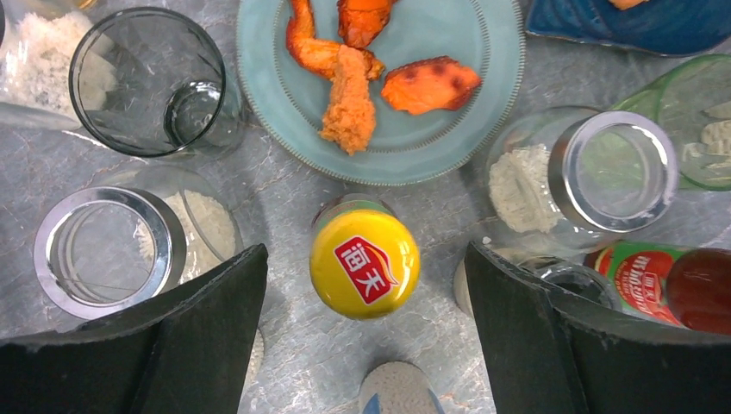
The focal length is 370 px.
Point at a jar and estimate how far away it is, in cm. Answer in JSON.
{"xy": [582, 168], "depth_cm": 20.4}
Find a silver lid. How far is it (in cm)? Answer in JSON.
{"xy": [57, 228], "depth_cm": 18.3}
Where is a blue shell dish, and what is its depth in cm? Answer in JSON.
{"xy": [668, 28], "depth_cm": 30.2}
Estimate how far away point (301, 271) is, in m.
0.29
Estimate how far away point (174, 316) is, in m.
0.08
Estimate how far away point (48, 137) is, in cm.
28.3
